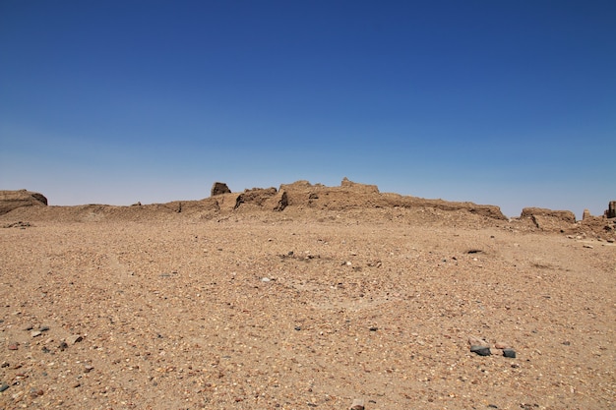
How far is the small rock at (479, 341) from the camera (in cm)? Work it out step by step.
Opposite edges: (468, 342), (487, 343)
Actual span ≈ 24.2 cm
Span in the image = √((487 - 468)² + (343 - 342)²) = 19 px
Focal length ≈ 370 px
Depth = focal length · actual span / span in the image = 370 · 24.2 / 19 = 471.3 cm
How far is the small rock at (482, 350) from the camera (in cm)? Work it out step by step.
Opposite edges: (470, 349), (491, 351)
Actual span ≈ 25.4 cm
Span in the image = √((491 - 470)² + (351 - 349)²) = 21 px
Depth = focal length · actual span / span in the image = 370 · 25.4 / 21 = 447.5 cm
